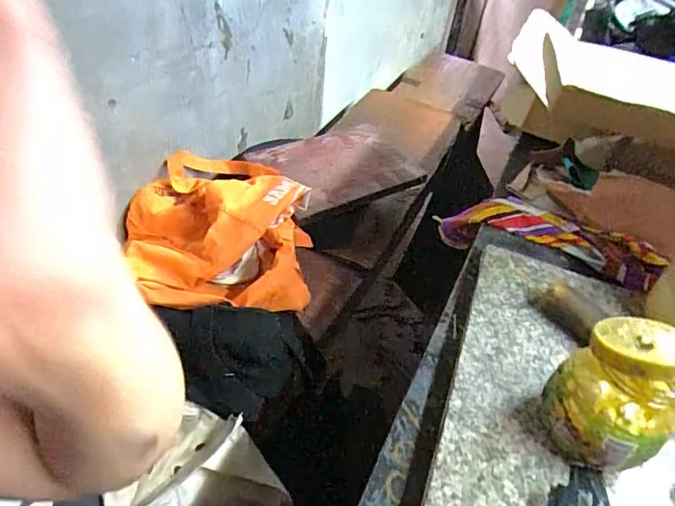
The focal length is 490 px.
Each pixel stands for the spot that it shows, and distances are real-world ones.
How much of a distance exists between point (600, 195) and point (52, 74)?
0.51 meters

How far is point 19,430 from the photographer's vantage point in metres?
0.24

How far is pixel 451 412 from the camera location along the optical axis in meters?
0.35

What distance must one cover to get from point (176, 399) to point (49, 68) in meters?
0.17

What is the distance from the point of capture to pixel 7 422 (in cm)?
23.1

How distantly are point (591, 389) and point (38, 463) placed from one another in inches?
12.50

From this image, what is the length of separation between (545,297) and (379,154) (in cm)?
51.2

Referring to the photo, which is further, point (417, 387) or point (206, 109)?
point (206, 109)

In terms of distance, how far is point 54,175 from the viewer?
121 millimetres

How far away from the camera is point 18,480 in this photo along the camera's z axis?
25.1 centimetres

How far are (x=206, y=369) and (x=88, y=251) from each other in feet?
1.41

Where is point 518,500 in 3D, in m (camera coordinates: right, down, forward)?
(0.115, 0.158, 0.314)

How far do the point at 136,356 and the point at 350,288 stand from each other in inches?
25.43

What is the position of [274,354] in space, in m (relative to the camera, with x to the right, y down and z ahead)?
(-0.072, 0.115, 0.550)

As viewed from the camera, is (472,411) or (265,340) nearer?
(472,411)

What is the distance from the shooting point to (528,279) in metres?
0.46

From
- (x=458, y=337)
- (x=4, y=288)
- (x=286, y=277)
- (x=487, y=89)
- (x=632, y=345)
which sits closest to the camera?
(x=4, y=288)

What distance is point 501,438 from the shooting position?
1.127 feet

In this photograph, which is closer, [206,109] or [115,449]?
[115,449]

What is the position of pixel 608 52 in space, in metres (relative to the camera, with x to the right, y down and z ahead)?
(0.326, -0.242, 0.595)

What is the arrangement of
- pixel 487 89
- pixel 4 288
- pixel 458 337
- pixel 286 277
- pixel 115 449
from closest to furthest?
1. pixel 4 288
2. pixel 115 449
3. pixel 458 337
4. pixel 286 277
5. pixel 487 89

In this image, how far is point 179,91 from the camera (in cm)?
78.6

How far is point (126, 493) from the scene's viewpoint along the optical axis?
0.49m
